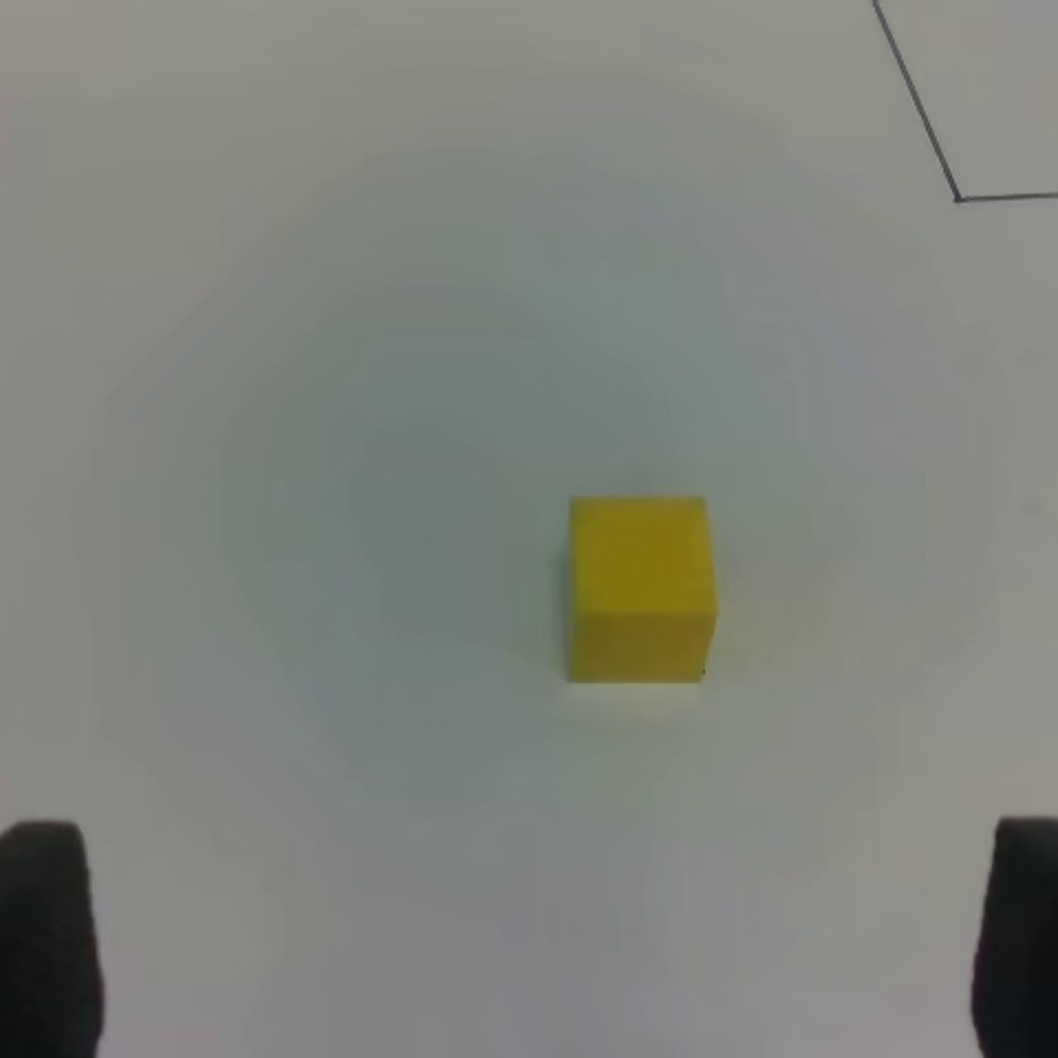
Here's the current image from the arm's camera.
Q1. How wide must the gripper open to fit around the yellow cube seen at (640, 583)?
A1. 1.6 inches.

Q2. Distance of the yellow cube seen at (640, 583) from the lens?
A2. 14.3 inches.

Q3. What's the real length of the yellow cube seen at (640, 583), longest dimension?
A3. 2.3 inches.

